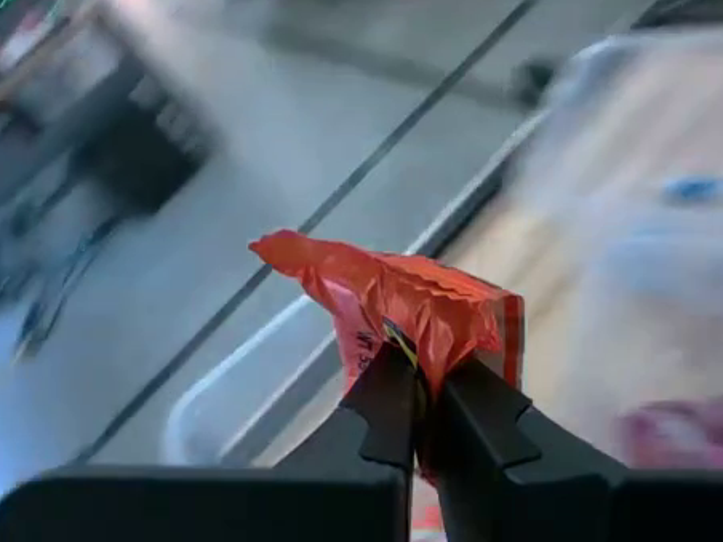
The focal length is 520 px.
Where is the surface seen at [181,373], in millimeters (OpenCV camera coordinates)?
(-700, 399, 2035)

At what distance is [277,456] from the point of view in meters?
0.55

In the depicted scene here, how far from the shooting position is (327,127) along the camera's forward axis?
2590 millimetres

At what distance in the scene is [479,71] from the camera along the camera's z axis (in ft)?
7.52

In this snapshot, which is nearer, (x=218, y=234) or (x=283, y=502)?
(x=283, y=502)

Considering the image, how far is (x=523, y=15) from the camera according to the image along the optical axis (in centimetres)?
237.8

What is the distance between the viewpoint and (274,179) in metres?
2.54

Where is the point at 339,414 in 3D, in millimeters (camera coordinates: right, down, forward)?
(-3, 20, 70)

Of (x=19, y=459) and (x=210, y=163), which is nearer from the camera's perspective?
(x=19, y=459)

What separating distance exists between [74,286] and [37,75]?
1.11m

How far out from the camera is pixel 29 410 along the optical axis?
236.1cm

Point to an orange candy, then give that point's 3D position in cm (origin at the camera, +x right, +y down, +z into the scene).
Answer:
[399, 309], at (0.7, 0.7, 9.8)

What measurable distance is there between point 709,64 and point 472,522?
68.1 centimetres

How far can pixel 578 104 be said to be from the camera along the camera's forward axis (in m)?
0.63

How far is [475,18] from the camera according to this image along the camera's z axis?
2.54 metres

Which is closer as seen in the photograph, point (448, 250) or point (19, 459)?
point (448, 250)

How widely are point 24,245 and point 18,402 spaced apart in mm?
1034

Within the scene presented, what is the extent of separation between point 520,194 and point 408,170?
5.132 feet
